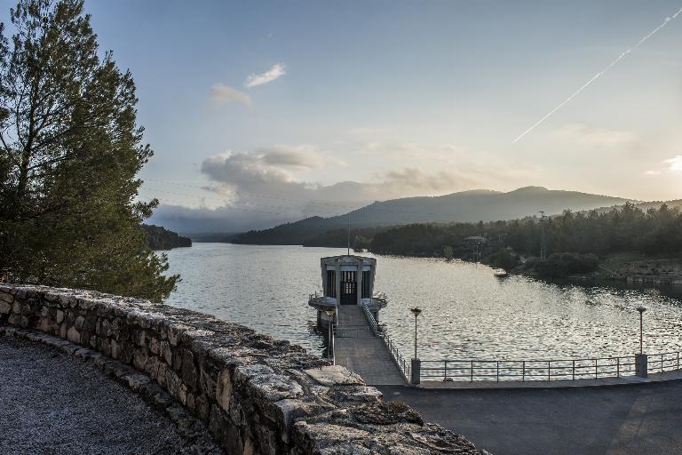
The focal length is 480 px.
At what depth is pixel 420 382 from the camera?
15.8 meters

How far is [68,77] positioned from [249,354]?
43.7 feet

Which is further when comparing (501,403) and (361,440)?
(501,403)

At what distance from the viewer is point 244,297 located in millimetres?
55688

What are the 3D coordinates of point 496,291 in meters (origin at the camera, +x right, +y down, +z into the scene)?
(20.51, 8.47, 62.88)

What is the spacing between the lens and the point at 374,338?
88.7 ft

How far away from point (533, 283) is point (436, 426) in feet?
254

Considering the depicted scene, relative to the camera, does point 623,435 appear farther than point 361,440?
Yes

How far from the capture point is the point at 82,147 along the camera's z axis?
44.3 ft

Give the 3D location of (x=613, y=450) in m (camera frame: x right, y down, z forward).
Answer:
(6.09, 4.98, 10.69)

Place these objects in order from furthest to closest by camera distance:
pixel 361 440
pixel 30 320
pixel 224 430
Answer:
1. pixel 30 320
2. pixel 224 430
3. pixel 361 440

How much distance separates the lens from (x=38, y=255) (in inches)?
509

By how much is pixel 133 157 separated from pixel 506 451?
1290cm

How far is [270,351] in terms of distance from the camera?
13.2ft

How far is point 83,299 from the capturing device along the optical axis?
19.7 ft

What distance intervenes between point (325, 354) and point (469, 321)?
16372 mm

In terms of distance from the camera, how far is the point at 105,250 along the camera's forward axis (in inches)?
579

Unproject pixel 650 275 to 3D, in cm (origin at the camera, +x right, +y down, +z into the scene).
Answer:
(5106, 784, 7881)

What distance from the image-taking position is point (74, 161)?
1334 centimetres

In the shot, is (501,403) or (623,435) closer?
(623,435)

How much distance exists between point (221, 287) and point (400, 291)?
24.4 m

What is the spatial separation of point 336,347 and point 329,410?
23.2 metres

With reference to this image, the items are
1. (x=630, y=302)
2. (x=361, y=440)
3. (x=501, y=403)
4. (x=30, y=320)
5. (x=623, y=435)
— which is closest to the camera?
(x=361, y=440)
